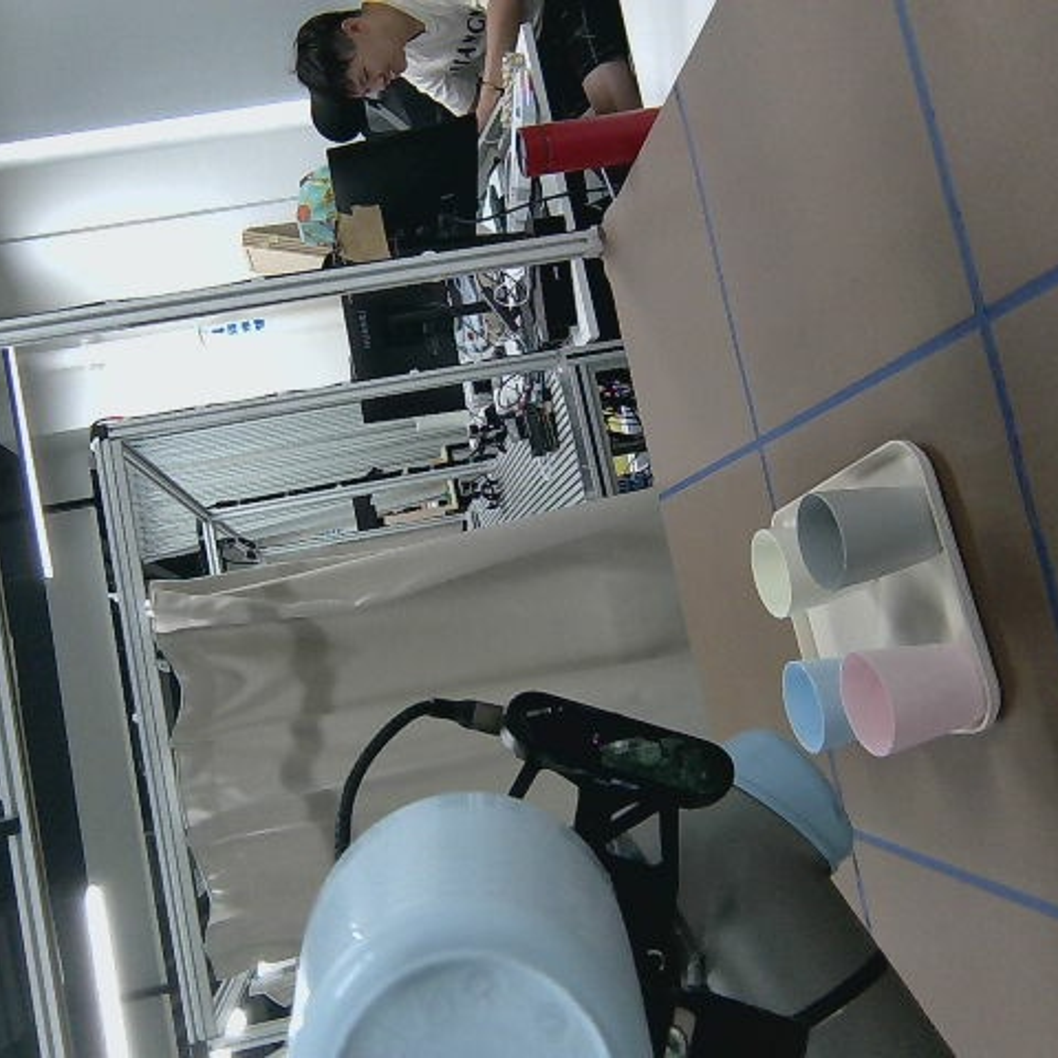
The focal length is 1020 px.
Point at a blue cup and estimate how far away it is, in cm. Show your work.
Pixel: (816, 715)
Edge pixels: (809, 661), (823, 750)
Size in the image = √((823 - 809)² + (750 - 661)²) = 90 px
Physical size ≈ 7.2 cm
Distance = focal length × physical size / size in the image = 1020 × 7.2 / 90 = 81.6 cm
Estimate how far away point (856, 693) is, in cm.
75.3
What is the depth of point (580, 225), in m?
2.081
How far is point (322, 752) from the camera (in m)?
1.924
